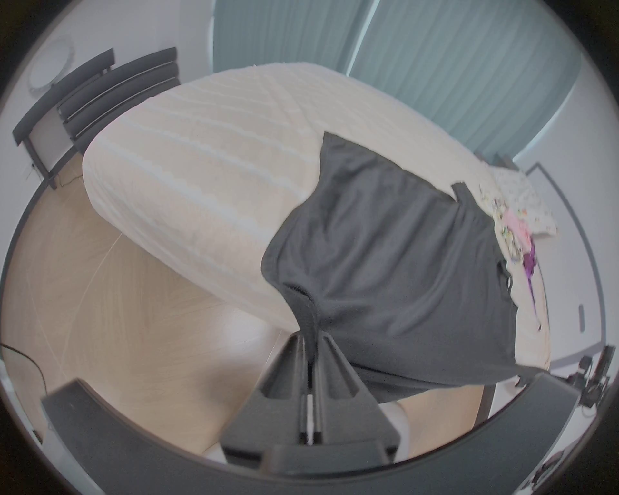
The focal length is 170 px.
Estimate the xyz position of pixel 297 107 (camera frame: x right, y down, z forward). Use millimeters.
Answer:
(-27, -344, 336)

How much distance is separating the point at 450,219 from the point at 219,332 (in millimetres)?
702

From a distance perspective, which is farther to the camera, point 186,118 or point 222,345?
point 222,345

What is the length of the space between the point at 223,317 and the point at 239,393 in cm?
25.6

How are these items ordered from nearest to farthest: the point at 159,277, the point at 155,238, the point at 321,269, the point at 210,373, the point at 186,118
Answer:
1. the point at 321,269
2. the point at 155,238
3. the point at 186,118
4. the point at 210,373
5. the point at 159,277

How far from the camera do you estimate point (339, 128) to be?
33.4 cm

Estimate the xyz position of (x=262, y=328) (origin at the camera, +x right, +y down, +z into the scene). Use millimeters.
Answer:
(-153, 265, 510)

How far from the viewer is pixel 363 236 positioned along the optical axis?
0.202 metres

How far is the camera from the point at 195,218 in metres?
0.175

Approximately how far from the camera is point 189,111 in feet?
0.854

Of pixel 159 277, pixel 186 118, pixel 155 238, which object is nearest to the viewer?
pixel 155 238

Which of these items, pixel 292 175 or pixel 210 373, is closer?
pixel 292 175

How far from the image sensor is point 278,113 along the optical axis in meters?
0.307

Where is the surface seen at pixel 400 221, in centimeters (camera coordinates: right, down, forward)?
(14.2, -4.1, 23.9)

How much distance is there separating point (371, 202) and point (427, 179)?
25.1cm

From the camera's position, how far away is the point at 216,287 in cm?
24.9

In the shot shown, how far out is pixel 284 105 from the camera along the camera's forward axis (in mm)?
332

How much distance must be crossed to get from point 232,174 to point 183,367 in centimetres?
59.4

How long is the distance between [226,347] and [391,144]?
773 mm

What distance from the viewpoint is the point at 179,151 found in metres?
0.200

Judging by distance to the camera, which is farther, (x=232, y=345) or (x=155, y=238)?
(x=232, y=345)

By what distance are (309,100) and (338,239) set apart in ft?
1.492

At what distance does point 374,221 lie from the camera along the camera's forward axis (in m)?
0.222
